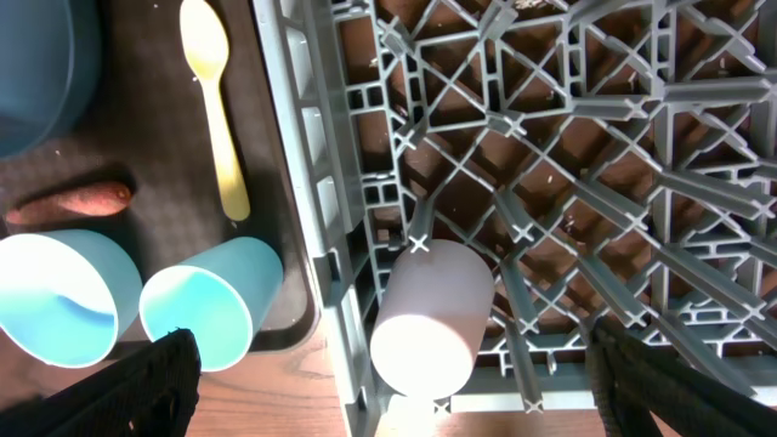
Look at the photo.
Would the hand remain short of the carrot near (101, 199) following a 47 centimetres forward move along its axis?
No
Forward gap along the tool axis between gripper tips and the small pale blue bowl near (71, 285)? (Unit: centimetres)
22.7
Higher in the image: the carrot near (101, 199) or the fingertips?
The carrot near (101, 199)
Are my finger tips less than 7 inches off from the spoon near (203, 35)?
No
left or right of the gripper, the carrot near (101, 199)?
left
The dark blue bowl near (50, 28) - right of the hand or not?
No
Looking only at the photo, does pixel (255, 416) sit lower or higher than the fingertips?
Lower
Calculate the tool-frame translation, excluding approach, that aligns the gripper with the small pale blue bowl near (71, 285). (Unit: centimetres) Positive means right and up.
[-29.1, -13.6]
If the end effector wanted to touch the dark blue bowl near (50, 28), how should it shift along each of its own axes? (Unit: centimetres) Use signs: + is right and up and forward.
[-25.5, 7.8, 25.4]
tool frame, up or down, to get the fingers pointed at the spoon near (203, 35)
up
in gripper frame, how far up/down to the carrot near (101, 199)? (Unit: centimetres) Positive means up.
-4.3
